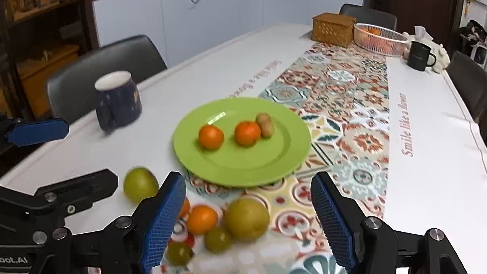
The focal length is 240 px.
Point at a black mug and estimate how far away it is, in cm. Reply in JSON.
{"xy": [420, 52], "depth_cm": 68.2}
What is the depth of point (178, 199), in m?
0.108
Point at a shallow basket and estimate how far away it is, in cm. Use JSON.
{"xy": [390, 43], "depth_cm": 77.7}
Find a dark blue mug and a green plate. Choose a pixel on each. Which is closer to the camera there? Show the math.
Dark blue mug: pixel (120, 105), depth ≈ 38.7 cm
Green plate: pixel (271, 159), depth ≈ 34.3 cm
Depths: 34.3 < 38.7
Closer to the camera: green plate
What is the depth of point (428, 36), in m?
0.758
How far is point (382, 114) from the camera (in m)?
0.460
